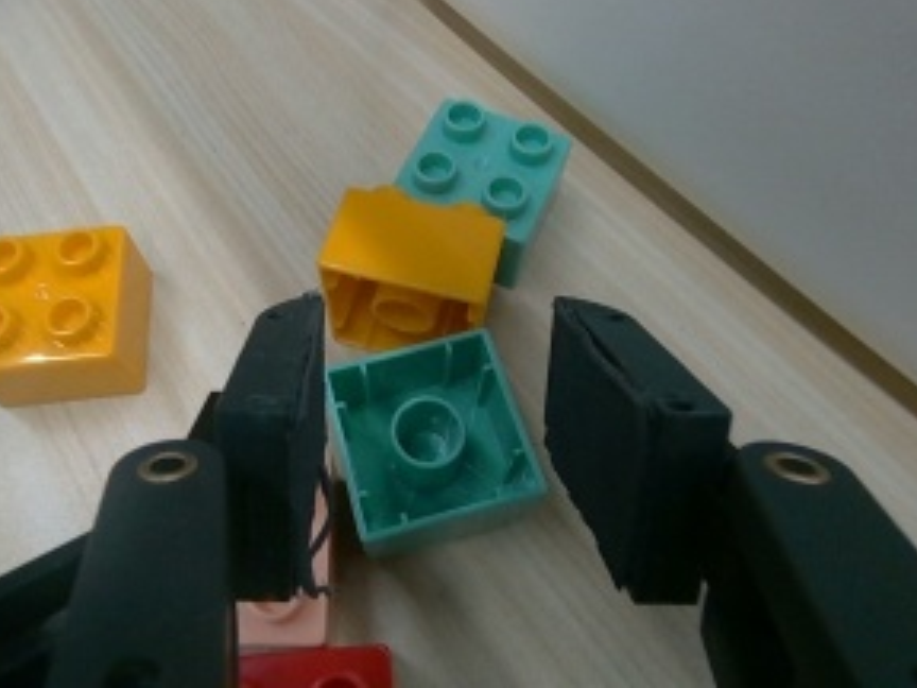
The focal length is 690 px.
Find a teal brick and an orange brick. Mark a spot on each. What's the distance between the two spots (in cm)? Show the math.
Teal brick: pixel (428, 425), depth ~ 12.4 cm
Orange brick: pixel (52, 342), depth ~ 13.4 cm
Gap in the image plane ~ 7.4 cm
Depth gap = 13.4 - 12.4 = 1.0 cm
Straight-line distance = sqrt(gap in the image plane**2 + depth gap**2) = sqrt(7.4**2 + 1.0**2) = 7.5 cm
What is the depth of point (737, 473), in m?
0.069
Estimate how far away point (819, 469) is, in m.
0.068
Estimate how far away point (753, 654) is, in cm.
6.5
